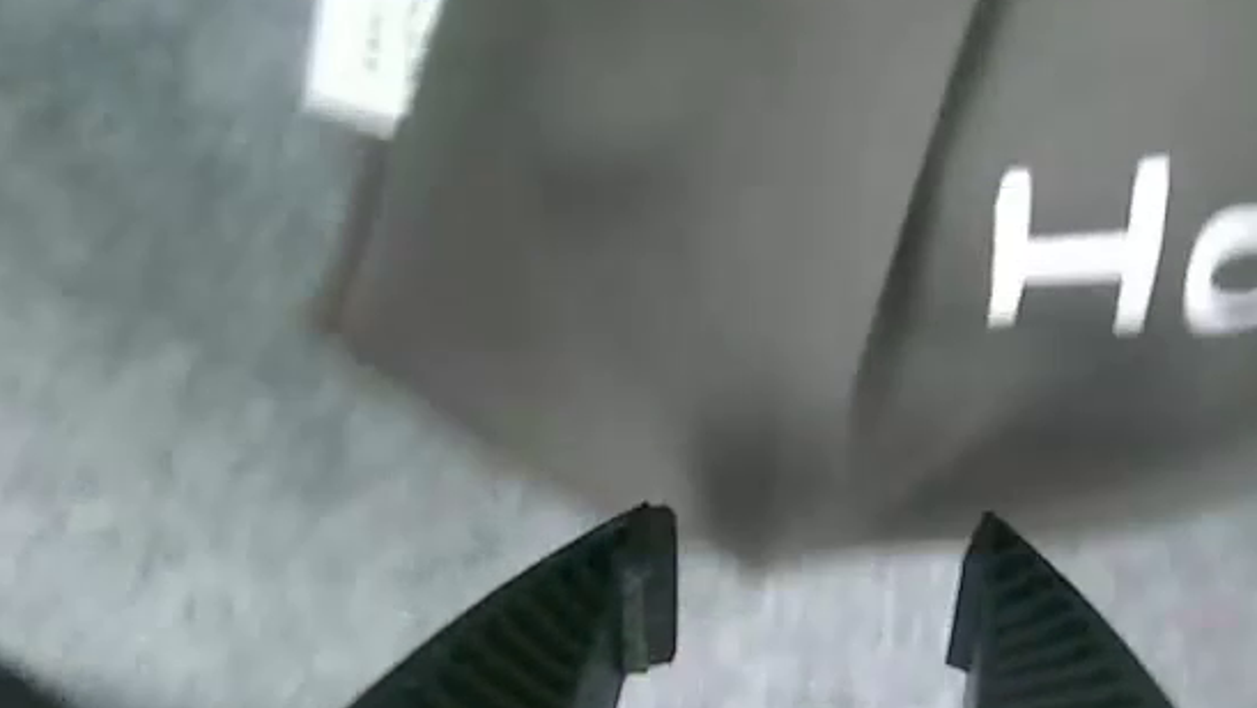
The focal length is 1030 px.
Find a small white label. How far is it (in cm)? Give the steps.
Position in the image: (375, 44)
Opposite edges: (310, 21), (421, 58)
Span in the image = √((421 − 310)² + (58 − 21)²) = 117 px
Real span ≈ 1.6 cm
Distance from the camera = focal length × real span / span in the image = 1030 × 1.6 / 117 = 14.1 cm
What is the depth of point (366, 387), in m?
0.170
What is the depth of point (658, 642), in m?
0.126
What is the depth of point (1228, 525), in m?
0.175
